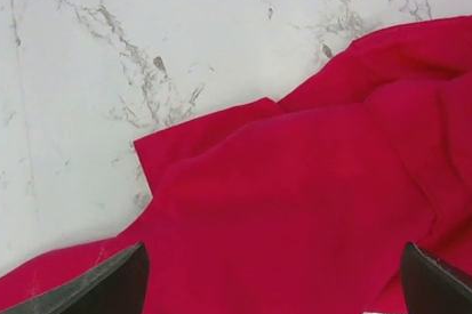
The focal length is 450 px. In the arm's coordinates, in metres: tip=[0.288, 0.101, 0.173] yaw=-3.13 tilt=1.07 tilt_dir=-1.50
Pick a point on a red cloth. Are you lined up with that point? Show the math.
Red cloth: at (453, 136)
Where the gripper would land if it went straight down: (301, 270)
Gap right in the picture ≈ 0.099 m
Gap up in the picture ≈ 0.084 m
Picture right, in the arm's axes = (cos(yaw), sin(yaw)) = (cos(-3.13), sin(-3.13)) = (-1.000, -0.012)
Picture up, in the arm's axes = (-sin(yaw), cos(yaw)) = (0.012, -1.000)
Move = gap right × picture right + gap up × picture up = 0.099 × (-1.000, -0.012) + 0.084 × (0.012, -1.000) = (-0.098, -0.085) m
Target = tip + move = (0.288, 0.101) + (-0.098, -0.085) = (0.190, 0.016) m
Distance to move = √((-0.098)² + (-0.085)²) = 0.130 m
Lined up (within 0.02 m)? 0.130 ≥ 0.02, so no
